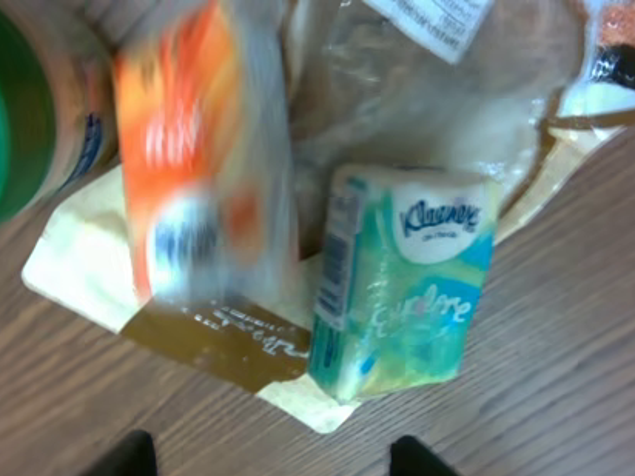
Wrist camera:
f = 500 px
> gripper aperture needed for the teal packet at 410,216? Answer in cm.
5.0 centimeters.
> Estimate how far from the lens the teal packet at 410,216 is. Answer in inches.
5.6 inches.
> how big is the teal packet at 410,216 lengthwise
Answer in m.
0.072 meters.
